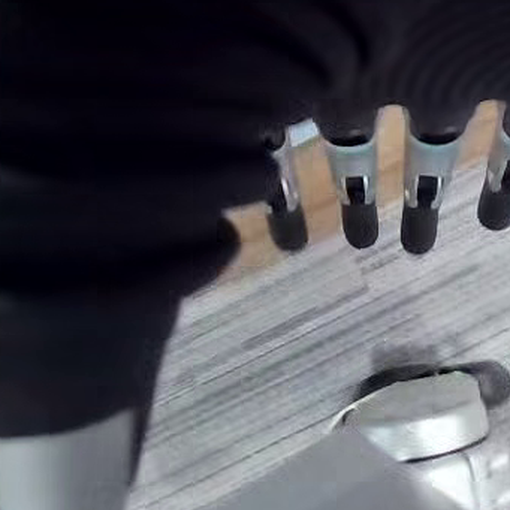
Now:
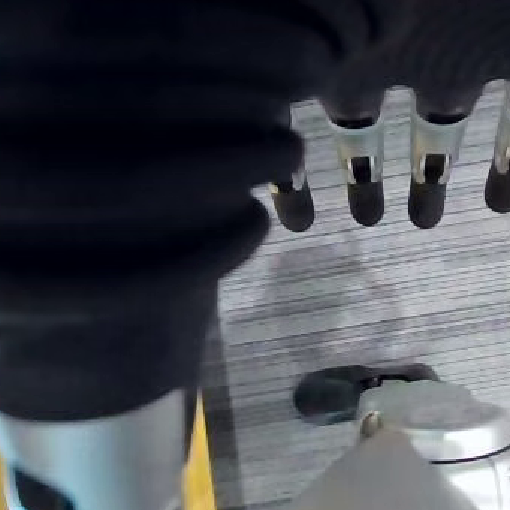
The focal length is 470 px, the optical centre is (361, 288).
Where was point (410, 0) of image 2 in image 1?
on the gripper
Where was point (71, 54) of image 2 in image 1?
on the gripper
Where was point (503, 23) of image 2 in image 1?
on the gripper
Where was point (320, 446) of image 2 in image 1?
out of view
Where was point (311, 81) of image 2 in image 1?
on the gripper
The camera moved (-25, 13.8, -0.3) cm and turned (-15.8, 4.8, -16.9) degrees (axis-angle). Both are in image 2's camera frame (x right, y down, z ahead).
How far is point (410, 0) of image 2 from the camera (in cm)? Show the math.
In image 1: it moves with the camera, so can't triangulate
Depth ~ 6.5 cm
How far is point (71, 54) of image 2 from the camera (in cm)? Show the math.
In image 1: it moves with the camera, so can't triangulate
Depth ~ 4.1 cm
